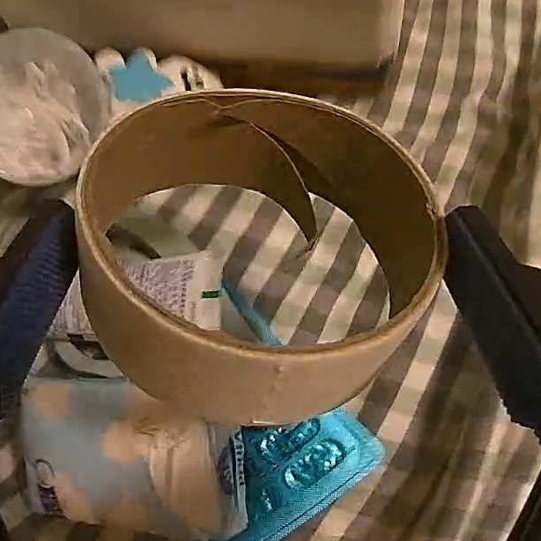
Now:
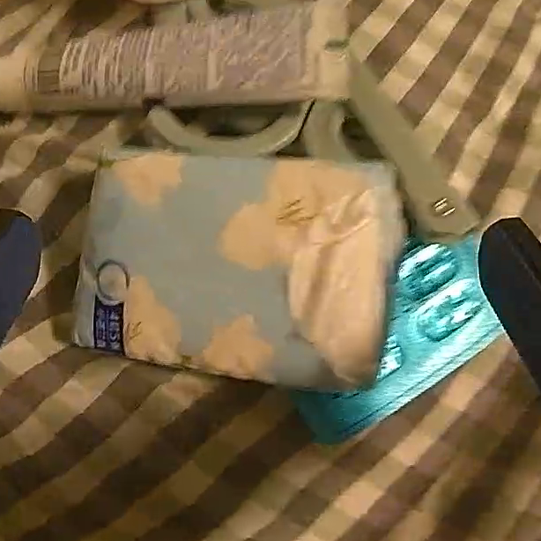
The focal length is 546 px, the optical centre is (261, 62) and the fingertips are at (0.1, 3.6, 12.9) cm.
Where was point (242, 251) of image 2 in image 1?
[117, 451]
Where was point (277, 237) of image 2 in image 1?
[137, 442]
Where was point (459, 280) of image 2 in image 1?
[322, 435]
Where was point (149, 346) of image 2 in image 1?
[77, 513]
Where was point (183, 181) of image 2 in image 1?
[73, 404]
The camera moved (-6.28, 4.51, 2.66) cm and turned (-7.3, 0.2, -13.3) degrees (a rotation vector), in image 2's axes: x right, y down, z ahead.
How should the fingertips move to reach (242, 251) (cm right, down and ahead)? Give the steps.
Same point in image 1: (117, 451)
Lens distortion: too large to triangulate
Estimated depth ≈ 11.3 cm
Right of the camera ≈ -0.4 cm
Down from the camera ≈ 4.1 cm
From the fingertips = (right, down, depth) − fingertips = (-0.4, 4.1, 11.3) − (0.1, 3.6, 12.9) = (-0.5, 0.5, -1.6) cm
Between the fingers? yes
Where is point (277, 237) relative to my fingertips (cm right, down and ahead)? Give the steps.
Same point in image 1: (137, 442)
Lens distortion: too large to triangulate
Estimated depth ≈ 11.3 cm
Right of the camera ≈ 0.3 cm
Down from the camera ≈ 3.8 cm
From the fingertips = (right, down, depth) − fingertips = (0.3, 3.8, 11.3) − (0.1, 3.6, 12.9) = (0.2, 0.2, -1.6) cm
Between the fingers? yes
